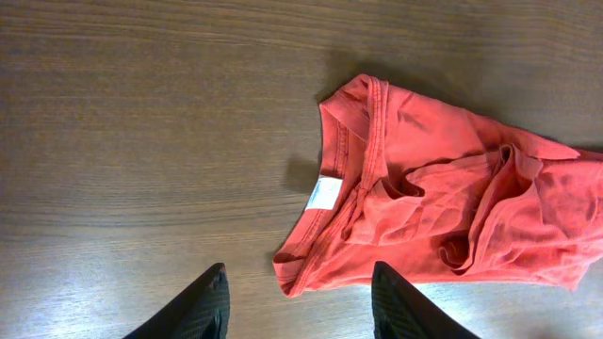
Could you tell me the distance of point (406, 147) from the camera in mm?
281

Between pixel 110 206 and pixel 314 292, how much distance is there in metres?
0.227

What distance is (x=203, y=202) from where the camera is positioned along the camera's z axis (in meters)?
0.289

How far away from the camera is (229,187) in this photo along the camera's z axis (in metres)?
0.290

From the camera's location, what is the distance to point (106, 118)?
0.250 m

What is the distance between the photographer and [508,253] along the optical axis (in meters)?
0.349

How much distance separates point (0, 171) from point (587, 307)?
0.753 metres

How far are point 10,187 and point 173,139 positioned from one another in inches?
5.33

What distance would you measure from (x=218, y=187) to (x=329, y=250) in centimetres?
12.6

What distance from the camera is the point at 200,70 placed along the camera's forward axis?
10.04 inches

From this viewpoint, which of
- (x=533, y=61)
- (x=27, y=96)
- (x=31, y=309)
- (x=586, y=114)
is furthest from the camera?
(x=586, y=114)

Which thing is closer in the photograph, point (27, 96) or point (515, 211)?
point (27, 96)

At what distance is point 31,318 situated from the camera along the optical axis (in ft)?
0.936

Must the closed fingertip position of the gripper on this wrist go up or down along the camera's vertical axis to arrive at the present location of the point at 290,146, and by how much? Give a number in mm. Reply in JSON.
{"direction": "up", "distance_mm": 56}

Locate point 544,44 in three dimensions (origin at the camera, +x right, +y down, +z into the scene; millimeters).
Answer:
(255, -133, 320)

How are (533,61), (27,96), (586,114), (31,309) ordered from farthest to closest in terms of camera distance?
(586,114) → (533,61) → (31,309) → (27,96)

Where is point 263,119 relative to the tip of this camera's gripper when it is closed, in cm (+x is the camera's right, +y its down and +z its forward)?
(-3.5, -8.0, 18.4)

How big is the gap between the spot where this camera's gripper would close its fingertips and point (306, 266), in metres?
0.221

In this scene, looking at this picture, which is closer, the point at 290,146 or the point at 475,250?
the point at 290,146

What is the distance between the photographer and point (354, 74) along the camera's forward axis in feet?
0.936

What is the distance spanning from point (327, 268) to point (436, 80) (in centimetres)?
22.2

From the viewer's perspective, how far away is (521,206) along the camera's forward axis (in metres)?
0.319

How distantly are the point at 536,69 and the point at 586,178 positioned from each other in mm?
149

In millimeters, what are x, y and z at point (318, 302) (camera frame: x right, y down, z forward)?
(19, 154, 354)

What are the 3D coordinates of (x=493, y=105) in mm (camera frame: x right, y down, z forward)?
(206, -70, 328)

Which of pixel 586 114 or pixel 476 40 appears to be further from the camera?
pixel 586 114

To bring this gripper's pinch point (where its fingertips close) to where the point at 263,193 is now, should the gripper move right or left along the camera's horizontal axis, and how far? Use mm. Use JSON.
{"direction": "left", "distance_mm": 38}
